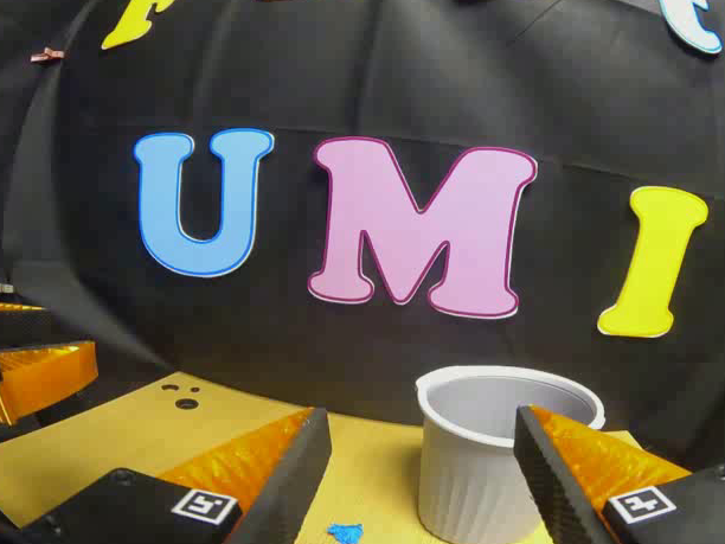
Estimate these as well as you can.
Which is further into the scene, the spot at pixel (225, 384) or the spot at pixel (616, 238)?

spot at pixel (225, 384)

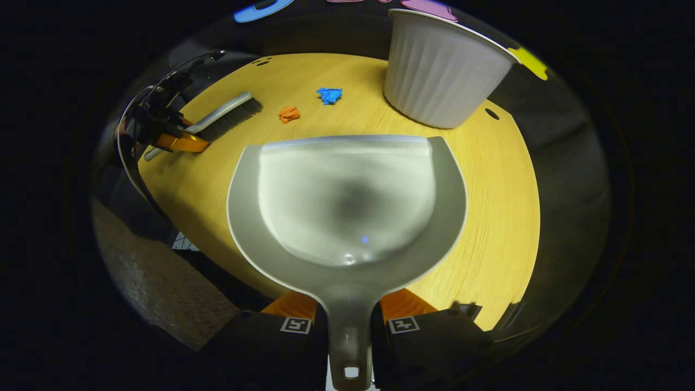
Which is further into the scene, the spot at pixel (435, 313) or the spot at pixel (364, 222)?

spot at pixel (364, 222)

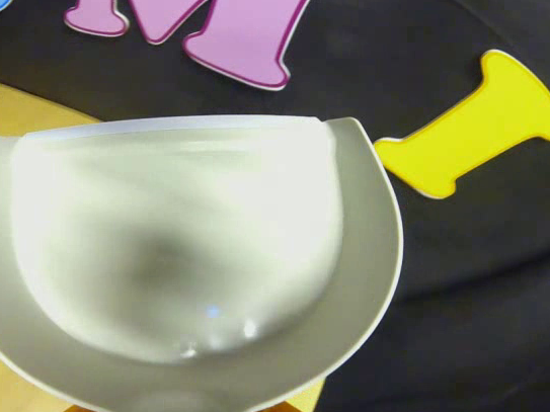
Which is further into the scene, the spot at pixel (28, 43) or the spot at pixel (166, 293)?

spot at pixel (28, 43)

